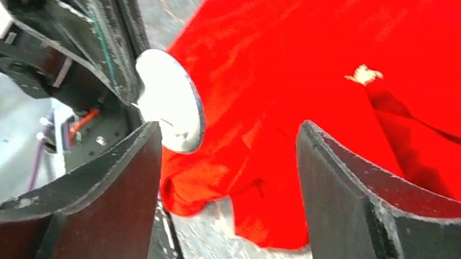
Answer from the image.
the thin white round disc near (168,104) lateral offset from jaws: 2 centimeters to the left
